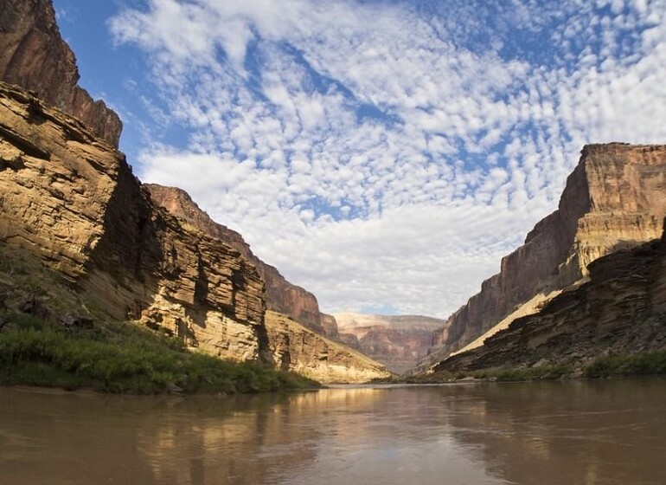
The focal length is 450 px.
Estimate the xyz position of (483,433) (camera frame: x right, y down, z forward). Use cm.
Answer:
(260, 329, 777)

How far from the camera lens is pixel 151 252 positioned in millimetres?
37562

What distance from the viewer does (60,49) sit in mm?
58594

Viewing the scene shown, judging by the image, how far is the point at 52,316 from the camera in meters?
14.3

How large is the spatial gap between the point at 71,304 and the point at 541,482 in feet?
63.0

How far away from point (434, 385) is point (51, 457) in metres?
45.5

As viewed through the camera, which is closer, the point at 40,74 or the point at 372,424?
the point at 372,424

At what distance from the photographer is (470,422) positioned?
973 cm

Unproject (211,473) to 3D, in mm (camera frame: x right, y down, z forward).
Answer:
(-1269, 2408, 4711)

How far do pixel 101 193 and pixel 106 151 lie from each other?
3.28 meters

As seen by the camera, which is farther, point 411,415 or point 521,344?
point 521,344

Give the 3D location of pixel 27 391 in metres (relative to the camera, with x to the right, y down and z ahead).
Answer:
(-7.01, 3.40, 10.34)

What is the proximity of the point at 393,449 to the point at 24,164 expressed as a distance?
25.1m

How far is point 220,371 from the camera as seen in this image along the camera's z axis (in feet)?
64.5

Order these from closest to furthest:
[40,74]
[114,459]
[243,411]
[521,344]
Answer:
[114,459], [243,411], [40,74], [521,344]

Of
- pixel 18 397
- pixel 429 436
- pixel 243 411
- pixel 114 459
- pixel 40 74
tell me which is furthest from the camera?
pixel 40 74

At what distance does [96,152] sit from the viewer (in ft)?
93.9

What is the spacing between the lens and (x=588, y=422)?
8.19 meters

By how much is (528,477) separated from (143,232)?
3701cm

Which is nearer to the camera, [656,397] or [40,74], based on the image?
[656,397]

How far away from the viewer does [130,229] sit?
114 ft

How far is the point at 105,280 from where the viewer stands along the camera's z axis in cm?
2869

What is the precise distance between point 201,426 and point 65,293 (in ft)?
48.9
